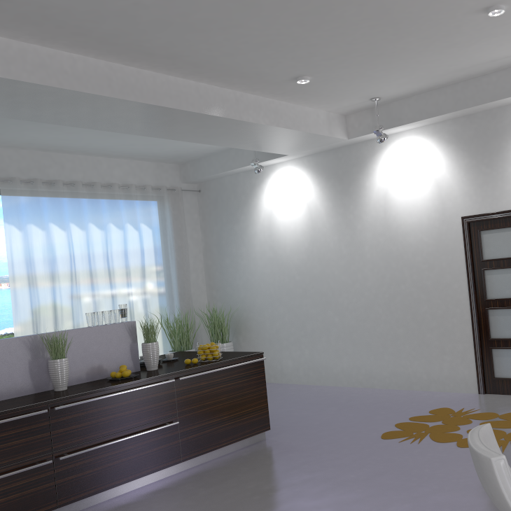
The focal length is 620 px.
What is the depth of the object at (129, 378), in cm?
514.6
